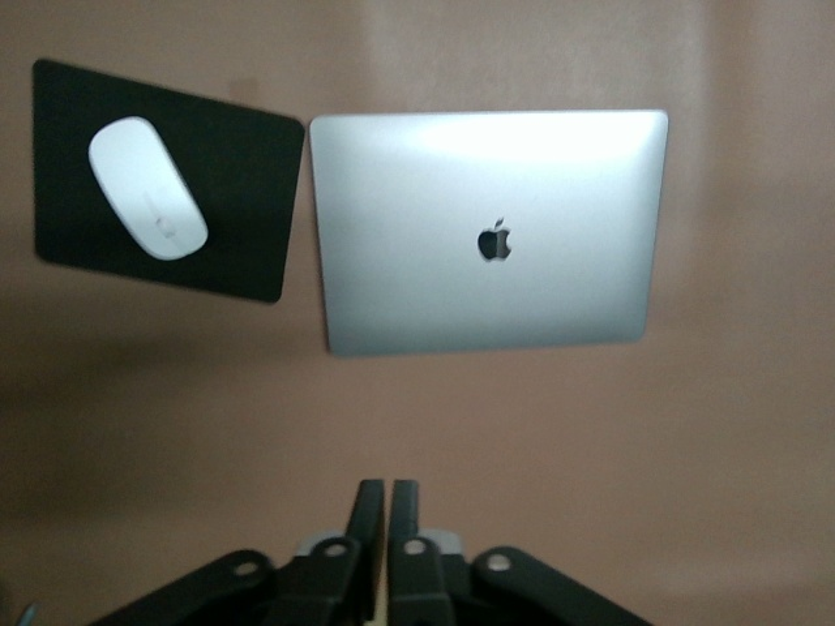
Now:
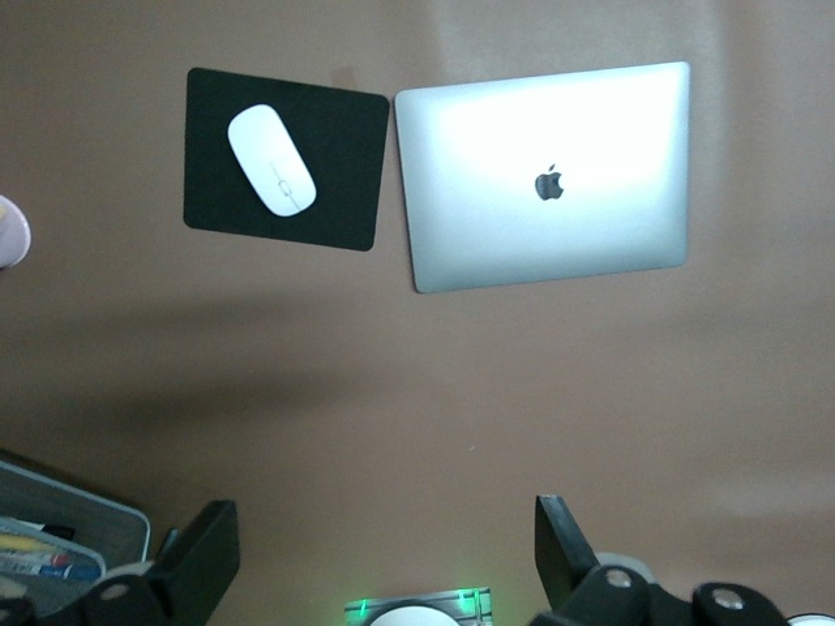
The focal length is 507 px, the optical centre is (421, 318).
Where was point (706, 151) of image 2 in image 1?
[677, 216]
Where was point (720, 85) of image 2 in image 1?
[700, 141]
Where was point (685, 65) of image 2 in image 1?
[663, 116]
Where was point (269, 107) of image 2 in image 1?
[145, 122]
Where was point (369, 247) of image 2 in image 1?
[274, 300]
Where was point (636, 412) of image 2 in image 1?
[573, 492]
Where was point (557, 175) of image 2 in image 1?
[505, 232]
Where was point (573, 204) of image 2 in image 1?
[521, 266]
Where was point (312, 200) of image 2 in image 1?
[201, 243]
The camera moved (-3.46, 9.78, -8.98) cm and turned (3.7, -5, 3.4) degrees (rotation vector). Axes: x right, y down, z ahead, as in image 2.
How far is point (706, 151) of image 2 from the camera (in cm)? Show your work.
Match in image 1: (677, 216)
Lens distortion: small
Corrected for the turn = (677, 216) rotated by (-3.7, 5, -3.4) degrees = (726, 229)
Shift in y = 229 - 151 = 78 px
Pixels from centre = 229 - 318 = -89 px
Depth = (focal length · move down - pixels from centre · move ahead) / shift = (507 · 9.78 - (-89) · (-8.98)) / 78 = (4958.46 - 799.22) / 78 = 4159.24 / 78 = 53.3 cm
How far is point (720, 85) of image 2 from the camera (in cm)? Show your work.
Match in image 1: (700, 141)
Lens distortion: small
Corrected for the turn = (700, 141) rotated by (-3.7, 5, -3.4) degrees = (743, 151)
Shift in y = 151 - 85 = 66 px
Pixels from centre = 151 - 318 = -167 px
Depth = (focal length · move down - pixels from centre · move ahead) / shift = (507 · 9.78 - (-167) · (-8.98)) / 66 = (4958.46 - 1499.66) / 66 = 3458.8 / 66 = 52.4 cm
